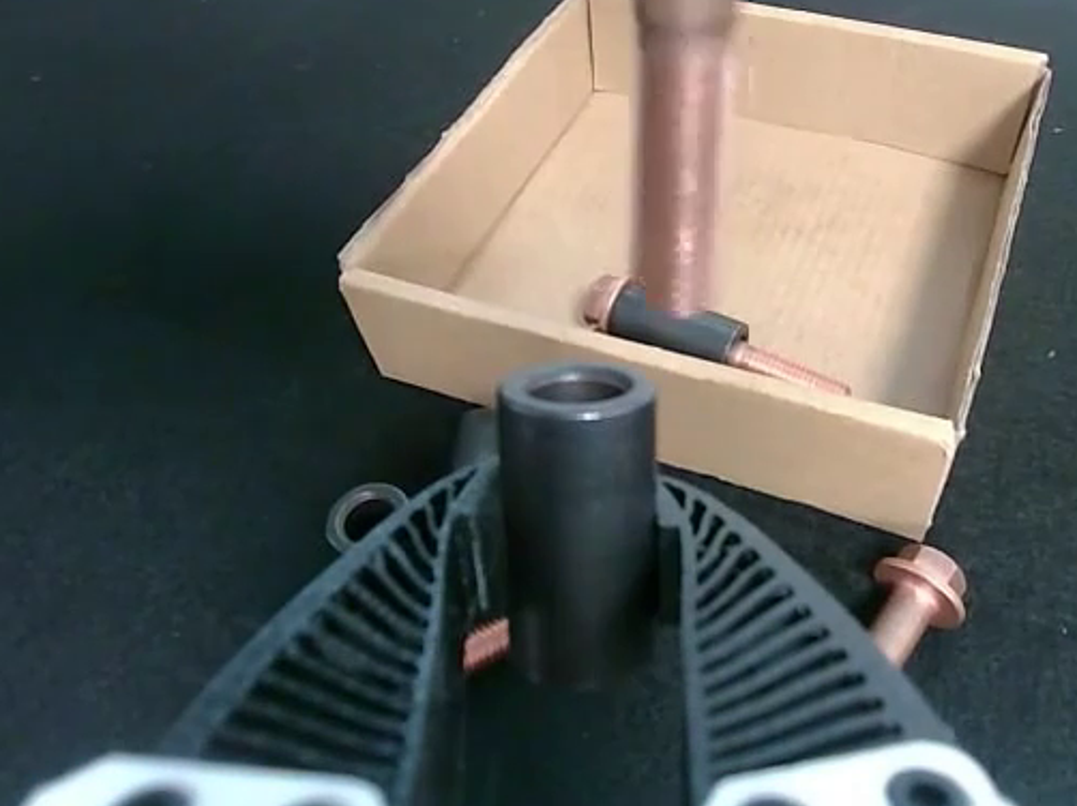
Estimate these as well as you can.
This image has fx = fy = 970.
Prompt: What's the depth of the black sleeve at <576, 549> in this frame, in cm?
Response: 11.5 cm

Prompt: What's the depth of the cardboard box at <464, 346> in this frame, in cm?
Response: 24.0 cm

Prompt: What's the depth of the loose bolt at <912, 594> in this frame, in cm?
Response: 21.4 cm

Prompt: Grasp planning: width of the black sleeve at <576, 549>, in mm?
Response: 19 mm

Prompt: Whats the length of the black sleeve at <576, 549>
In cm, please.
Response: 3.9 cm

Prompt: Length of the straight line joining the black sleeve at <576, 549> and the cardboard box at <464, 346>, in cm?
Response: 13.0 cm

